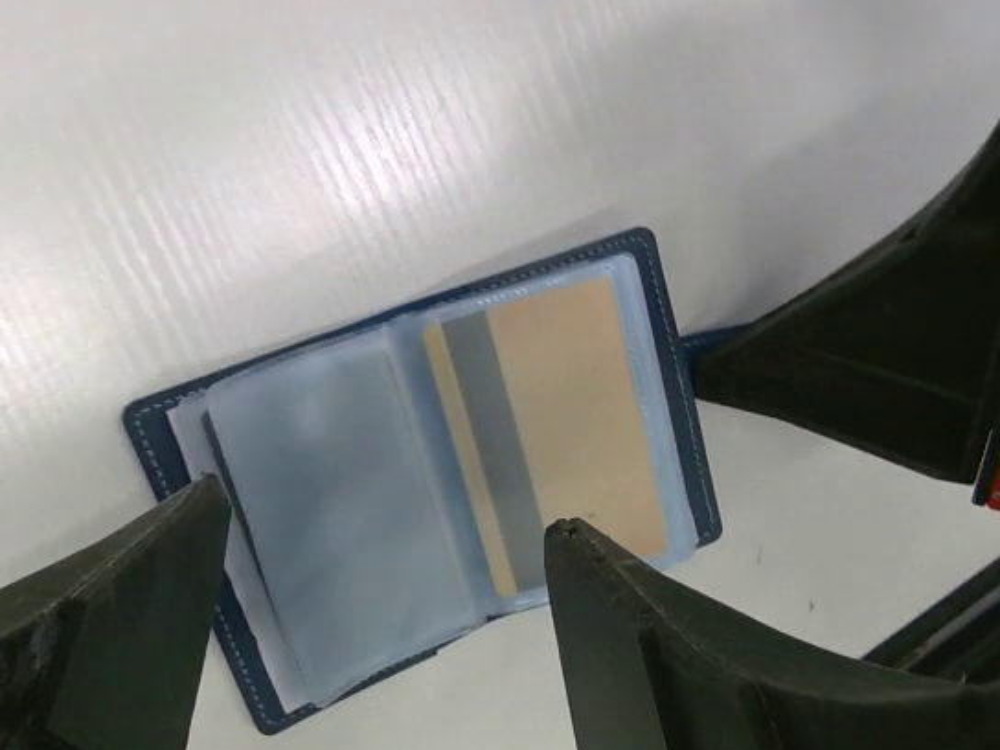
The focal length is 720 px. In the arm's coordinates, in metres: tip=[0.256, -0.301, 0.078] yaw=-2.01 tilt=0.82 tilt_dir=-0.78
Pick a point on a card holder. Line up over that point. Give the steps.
Card holder: pixel (397, 454)
Going straight down, the gripper lands at: (327, 492)
Gap right in the image ~ 0.020 m
Gap up in the image ~ 0.009 m
Image right, in the arm's axes = (cos(yaw), sin(yaw)) = (cos(-2.01), sin(-2.01)) = (-0.425, -0.905)
Image up, in the arm's axes = (-sin(yaw), cos(yaw)) = (0.905, -0.425)
Move = gap right * image right + gap up * image up = 0.020 * (-0.425, -0.905) + 0.009 * (0.905, -0.425) = (0.000, -0.022) m
Goal = tip + move = (0.256, -0.301) + (0.000, -0.022) = (0.256, -0.323) m
Distance to move = sqrt(0.000**2 + (-0.022)**2) = 0.022 m
Lined up already (within 0.02 m)? 0.022 >= 0.02, so no
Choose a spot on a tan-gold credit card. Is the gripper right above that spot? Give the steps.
Tan-gold credit card: pixel (532, 372)
Going straight down, the gripper lands at: (327, 492)
Gap right in the image ~ 0.059 m
Gap up in the image ~ 0.033 m
Image right, in the arm's axes = (cos(yaw), sin(yaw)) = (cos(-2.01), sin(-2.01)) = (-0.425, -0.905)
Image up, in the arm's axes = (-sin(yaw), cos(yaw)) = (0.905, -0.425)
Move = gap right * image right + gap up * image up = 0.059 * (-0.425, -0.905) + 0.033 * (0.905, -0.425) = (0.005, -0.067) m
Goal = tip + move = (0.256, -0.301) + (0.005, -0.067) = (0.261, -0.368) m
Distance to move = sqrt(0.005**2 + (-0.067)**2) = 0.067 m
Lined up (within 0.02 m)? 0.067 >= 0.02, so no
